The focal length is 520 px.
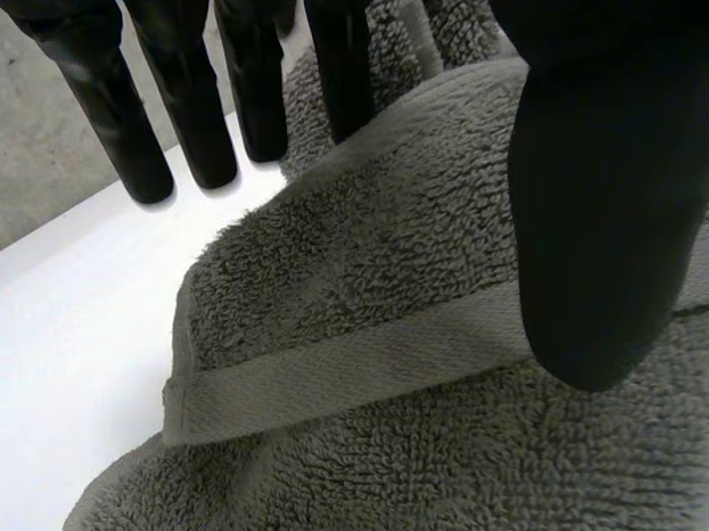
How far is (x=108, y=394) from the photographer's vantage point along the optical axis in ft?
0.936

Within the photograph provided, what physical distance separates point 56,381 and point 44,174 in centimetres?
40.2

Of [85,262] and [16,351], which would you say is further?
[85,262]

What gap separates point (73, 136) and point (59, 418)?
46.9 centimetres

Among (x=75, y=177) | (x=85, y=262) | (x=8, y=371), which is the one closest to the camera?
(x=8, y=371)

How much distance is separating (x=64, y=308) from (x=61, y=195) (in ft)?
0.998

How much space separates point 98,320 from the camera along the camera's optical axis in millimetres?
356

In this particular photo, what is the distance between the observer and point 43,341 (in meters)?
0.356

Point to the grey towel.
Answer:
(424, 491)

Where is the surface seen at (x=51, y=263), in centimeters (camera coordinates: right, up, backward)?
(-28.8, 0.2, -48.7)

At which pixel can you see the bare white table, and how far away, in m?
(27, 398), 0.303 m

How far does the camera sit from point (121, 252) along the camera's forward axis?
0.445 metres

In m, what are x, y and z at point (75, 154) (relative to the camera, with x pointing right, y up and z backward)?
(-0.346, 0.137, -0.639)

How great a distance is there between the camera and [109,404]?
279 mm

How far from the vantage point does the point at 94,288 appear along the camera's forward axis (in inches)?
15.77

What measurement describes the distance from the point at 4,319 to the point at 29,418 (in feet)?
0.540

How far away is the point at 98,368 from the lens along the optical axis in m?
0.309

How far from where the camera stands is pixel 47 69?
1.992 ft

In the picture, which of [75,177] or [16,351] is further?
[75,177]
